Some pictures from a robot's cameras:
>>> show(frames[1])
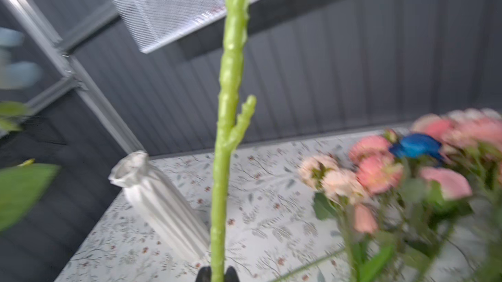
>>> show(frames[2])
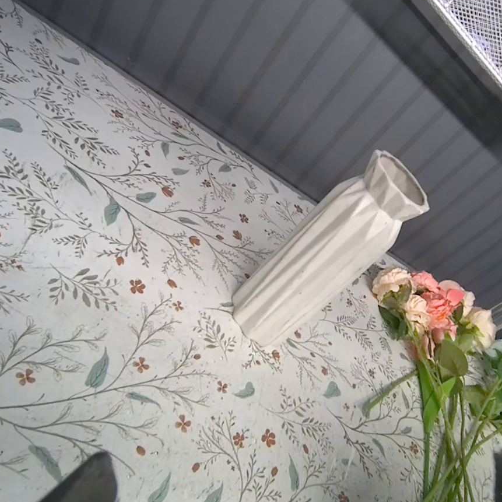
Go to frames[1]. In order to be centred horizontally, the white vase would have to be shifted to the right.
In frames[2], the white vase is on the right.
